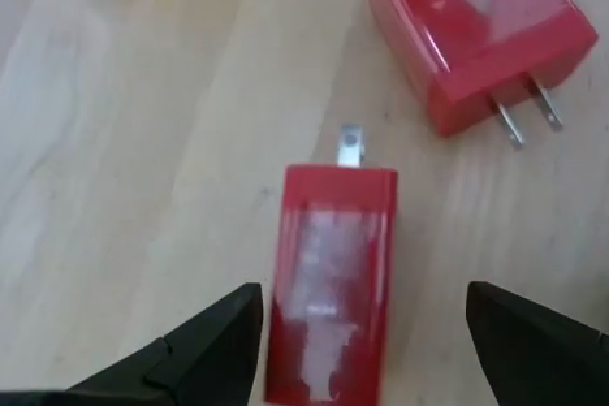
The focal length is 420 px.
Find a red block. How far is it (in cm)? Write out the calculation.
Pixel: (331, 303)
Edge pixels: (274, 284), (389, 294)
Size in the image = √((389 - 274)² + (294 - 284)²) = 115 px
Actual size ≈ 2.8 cm
Distance = focal length × actual size / size in the image = 420 × 2.8 / 115 = 10.2 cm
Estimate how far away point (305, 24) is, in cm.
15.6
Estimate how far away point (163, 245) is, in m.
0.150
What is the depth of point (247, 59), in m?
0.158
